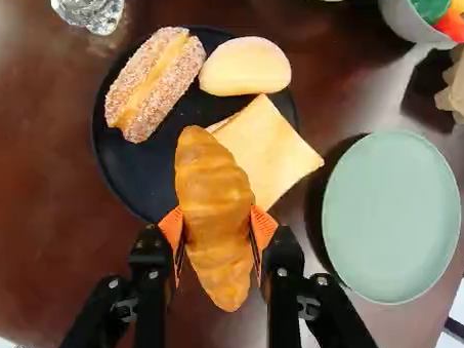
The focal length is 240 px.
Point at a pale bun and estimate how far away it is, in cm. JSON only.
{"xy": [246, 68], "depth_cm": 26.9}
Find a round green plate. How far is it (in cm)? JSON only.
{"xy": [390, 216], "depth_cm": 36.6}
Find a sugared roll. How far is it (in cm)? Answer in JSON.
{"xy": [155, 84], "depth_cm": 24.0}
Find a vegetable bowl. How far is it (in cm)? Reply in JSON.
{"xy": [407, 16], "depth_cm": 33.1}
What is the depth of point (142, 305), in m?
0.108
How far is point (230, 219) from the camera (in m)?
0.167
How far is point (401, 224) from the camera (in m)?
0.369
